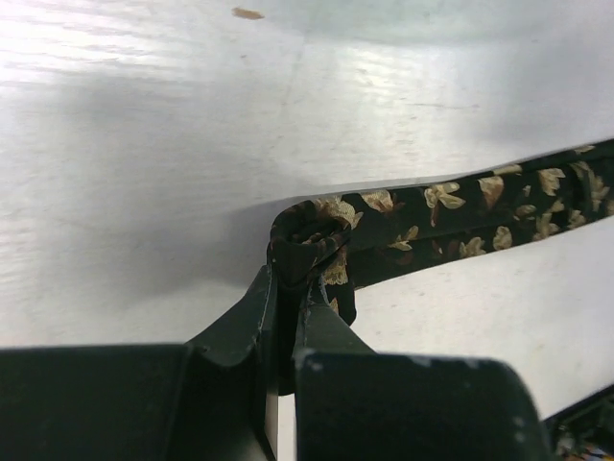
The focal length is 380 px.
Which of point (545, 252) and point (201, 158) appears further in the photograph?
point (545, 252)

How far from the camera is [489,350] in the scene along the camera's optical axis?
0.317 m

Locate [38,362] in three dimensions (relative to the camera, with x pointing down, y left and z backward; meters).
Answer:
(0.011, 0.023, -0.033)

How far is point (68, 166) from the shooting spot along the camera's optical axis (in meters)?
0.140

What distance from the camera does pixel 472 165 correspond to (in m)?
0.240

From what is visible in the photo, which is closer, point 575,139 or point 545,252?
point 575,139

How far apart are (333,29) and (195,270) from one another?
0.128 meters

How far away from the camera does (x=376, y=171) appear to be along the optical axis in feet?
0.679

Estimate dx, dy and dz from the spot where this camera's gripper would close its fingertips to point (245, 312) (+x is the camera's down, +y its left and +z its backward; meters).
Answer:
(0.003, 0.011, 0.052)

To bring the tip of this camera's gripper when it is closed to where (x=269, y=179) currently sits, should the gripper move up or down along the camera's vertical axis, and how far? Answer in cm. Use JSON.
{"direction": "up", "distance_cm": 4.3}

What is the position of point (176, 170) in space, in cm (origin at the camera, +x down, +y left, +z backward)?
(-2.7, 5.4, -15.9)

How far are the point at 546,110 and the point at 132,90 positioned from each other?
26.0cm

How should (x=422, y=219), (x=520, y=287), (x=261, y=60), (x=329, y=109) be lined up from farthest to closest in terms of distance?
(x=520, y=287)
(x=422, y=219)
(x=329, y=109)
(x=261, y=60)

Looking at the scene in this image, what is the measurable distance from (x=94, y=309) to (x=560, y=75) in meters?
0.313

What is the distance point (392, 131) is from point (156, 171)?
12.2 cm

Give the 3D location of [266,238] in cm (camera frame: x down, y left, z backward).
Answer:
(0.2, 1.9, -18.8)

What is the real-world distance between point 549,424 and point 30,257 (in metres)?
0.528

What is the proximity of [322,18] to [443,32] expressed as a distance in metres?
0.074

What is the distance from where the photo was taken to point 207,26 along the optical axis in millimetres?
148

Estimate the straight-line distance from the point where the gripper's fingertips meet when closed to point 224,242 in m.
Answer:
0.046

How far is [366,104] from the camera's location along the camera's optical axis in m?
0.191

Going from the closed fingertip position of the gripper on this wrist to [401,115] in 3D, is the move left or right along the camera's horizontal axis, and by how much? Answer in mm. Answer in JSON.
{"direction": "right", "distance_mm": 57}

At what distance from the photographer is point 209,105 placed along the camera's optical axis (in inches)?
6.18

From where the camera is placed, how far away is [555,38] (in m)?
0.240

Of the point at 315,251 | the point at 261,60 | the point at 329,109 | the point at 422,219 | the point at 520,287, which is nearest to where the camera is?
the point at 315,251

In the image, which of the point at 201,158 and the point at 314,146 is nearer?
the point at 201,158

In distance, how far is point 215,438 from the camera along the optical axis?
0.046m
